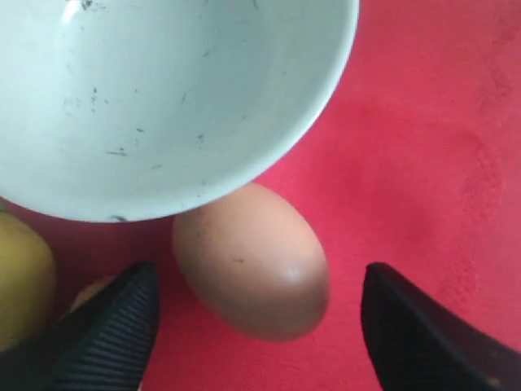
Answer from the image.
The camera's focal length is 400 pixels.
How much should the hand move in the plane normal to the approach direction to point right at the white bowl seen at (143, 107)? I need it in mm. To center the white bowl seen at (143, 107) on the tool axis, the gripper moves 45 mm left and 46 mm up.
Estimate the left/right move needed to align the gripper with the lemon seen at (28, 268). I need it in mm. Taken left-right from the claw, the lemon seen at (28, 268) is located 69 mm left.
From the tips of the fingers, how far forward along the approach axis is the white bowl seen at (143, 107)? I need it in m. Along where the gripper points, the separation between its tips and the white bowl seen at (143, 107) is 0.052 m.
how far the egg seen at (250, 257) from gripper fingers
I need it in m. The straight-line distance between the gripper tips and the egg seen at (250, 257) is 0.015 m.
